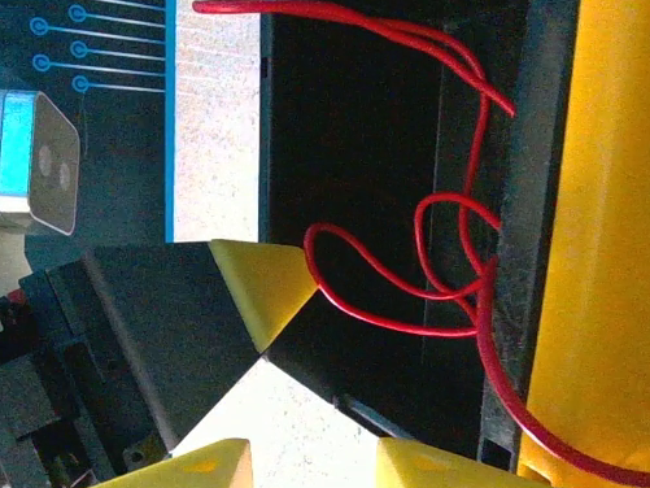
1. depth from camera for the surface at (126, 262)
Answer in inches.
5.3 inches.
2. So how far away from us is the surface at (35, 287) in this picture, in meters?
0.143 meters.
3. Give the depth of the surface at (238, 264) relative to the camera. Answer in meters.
0.145 meters.
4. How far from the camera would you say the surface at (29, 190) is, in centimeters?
15.8 centimeters.
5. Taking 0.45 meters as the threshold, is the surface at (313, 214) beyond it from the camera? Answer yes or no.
No.
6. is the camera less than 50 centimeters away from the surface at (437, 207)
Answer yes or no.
Yes.
